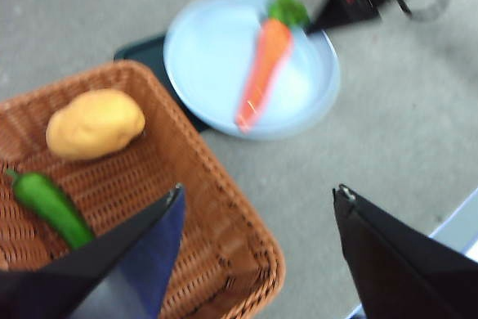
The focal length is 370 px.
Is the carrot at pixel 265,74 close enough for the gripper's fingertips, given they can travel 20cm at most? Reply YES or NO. NO
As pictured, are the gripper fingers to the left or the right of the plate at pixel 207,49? Right
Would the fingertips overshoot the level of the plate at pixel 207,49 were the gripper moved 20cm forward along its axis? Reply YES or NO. NO
